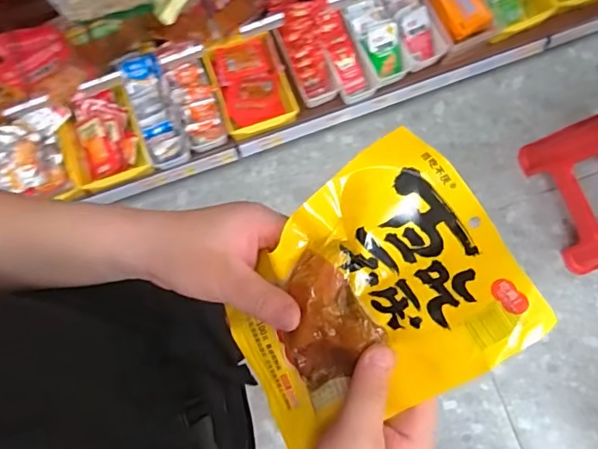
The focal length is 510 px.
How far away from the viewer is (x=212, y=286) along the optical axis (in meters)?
0.359

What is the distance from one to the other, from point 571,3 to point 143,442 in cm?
152.4

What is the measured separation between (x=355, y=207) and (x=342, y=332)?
0.275 ft

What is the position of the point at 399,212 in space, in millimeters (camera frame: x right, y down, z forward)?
(67, -8, 336)

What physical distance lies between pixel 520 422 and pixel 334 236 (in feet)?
4.345

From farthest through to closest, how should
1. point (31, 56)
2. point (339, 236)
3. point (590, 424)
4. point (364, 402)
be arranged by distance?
point (590, 424)
point (31, 56)
point (339, 236)
point (364, 402)

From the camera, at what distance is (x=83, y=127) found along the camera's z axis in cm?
128.5

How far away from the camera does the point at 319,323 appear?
1.126 feet

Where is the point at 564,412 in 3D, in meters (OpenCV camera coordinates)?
(0.739, 0.522, 1.395)

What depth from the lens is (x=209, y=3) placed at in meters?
1.102

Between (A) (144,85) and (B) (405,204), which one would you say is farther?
(A) (144,85)

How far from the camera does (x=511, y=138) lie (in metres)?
1.497

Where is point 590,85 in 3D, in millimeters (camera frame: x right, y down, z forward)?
(913, -435, 1539)

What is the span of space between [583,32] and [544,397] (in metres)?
1.042

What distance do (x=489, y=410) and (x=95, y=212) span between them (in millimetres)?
1333

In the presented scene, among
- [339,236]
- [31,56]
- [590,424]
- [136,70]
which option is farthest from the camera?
[590,424]

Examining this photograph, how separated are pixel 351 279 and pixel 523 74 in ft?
4.726

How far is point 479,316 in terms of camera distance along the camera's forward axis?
0.294 m

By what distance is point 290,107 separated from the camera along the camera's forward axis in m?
1.250

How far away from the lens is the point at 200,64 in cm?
127.9

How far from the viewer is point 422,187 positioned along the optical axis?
1.085 ft

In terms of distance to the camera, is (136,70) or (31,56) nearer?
(31,56)

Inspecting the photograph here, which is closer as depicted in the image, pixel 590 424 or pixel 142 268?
pixel 142 268
